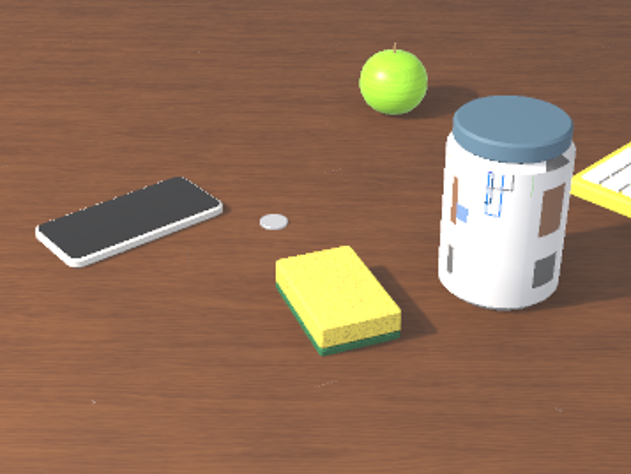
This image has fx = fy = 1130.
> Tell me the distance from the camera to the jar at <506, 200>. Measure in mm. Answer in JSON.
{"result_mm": 761}
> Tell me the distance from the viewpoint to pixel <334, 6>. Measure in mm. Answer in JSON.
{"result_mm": 1356}
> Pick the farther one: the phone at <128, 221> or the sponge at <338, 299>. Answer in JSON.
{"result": "phone"}
